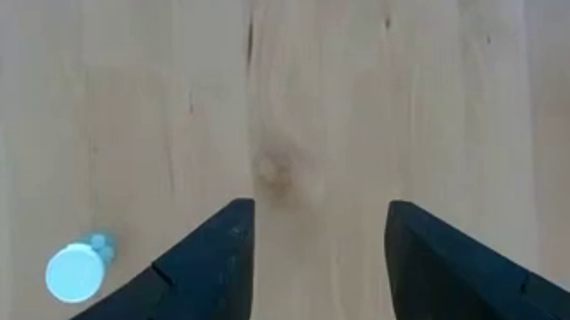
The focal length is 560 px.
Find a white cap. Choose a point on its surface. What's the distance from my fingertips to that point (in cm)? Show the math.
Where the fingertips would meet: pixel (323, 228), depth ≈ 11.0 cm
White cap: pixel (73, 270), depth ≈ 26.6 cm
Ahead = object depth − fingertip depth = 26.6 − 11.0 = 15.6 cm
Right of the fingertips ≈ -10.5 cm
Down from the fingertips ≈ 4.8 cm
Straight-line distance = √(ahead² + right² + down²) = √(15.6² + (-10.5)² + 4.8²) = 19.4 cm
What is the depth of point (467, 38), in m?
0.364
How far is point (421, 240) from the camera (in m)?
0.086
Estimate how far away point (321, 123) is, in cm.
34.8
